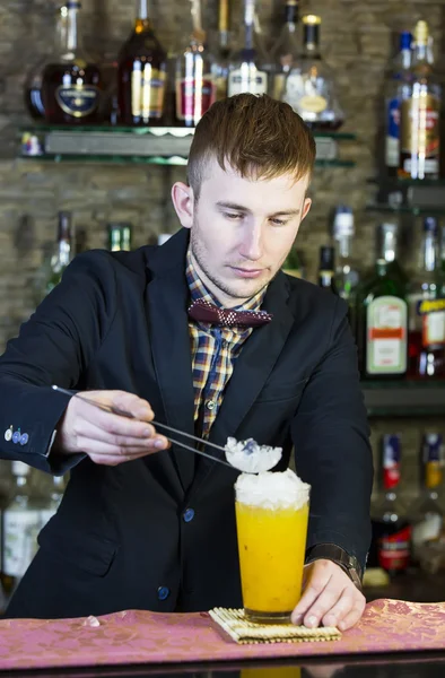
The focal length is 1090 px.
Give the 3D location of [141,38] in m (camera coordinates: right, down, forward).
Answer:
(-0.20, -0.74, 2.67)

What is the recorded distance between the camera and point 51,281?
8.98 feet

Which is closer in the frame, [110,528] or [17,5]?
[110,528]

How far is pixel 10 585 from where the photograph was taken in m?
2.67

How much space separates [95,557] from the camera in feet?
5.46

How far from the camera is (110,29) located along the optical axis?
277 centimetres

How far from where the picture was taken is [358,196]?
2.93m

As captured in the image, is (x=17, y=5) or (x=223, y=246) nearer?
(x=223, y=246)

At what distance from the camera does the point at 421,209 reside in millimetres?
2752

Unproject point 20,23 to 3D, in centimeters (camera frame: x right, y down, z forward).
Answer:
(-50, -79, 272)

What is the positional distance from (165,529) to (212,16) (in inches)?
63.1

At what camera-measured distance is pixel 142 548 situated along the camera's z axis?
1.66m

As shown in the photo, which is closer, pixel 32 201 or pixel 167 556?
pixel 167 556

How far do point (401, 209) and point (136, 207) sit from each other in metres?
0.71

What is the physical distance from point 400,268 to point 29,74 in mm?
1076

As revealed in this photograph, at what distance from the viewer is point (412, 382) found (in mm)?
2729

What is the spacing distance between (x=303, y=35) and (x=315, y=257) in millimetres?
575

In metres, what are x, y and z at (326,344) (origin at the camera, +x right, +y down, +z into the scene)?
(0.17, 0.01, 1.82)

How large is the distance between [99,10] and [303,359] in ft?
4.55

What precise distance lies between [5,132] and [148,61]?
413mm

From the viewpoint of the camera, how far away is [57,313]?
1689 millimetres
